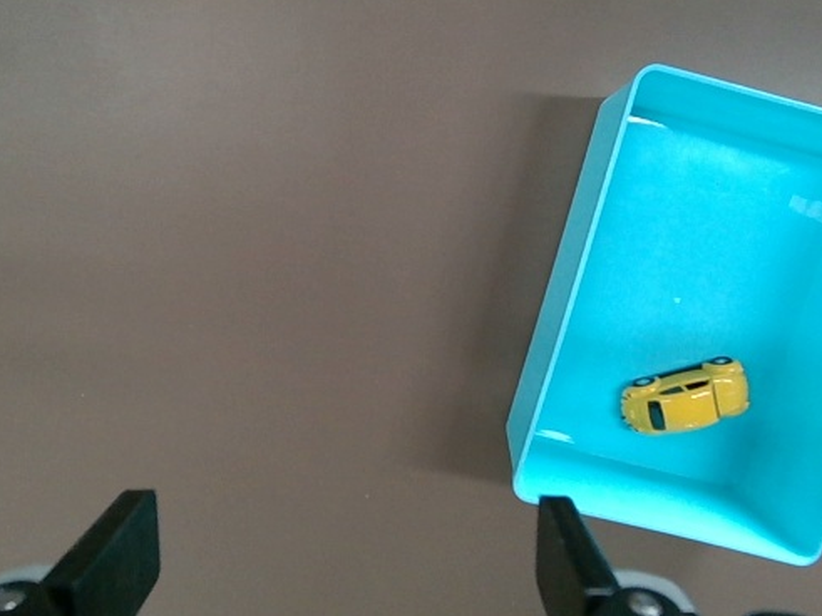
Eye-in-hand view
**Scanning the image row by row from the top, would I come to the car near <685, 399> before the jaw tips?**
yes

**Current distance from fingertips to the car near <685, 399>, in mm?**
449

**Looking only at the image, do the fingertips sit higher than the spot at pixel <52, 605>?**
yes

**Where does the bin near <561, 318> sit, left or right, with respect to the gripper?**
right

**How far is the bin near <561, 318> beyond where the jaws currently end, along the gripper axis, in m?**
0.302

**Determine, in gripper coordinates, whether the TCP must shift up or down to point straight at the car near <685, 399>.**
down

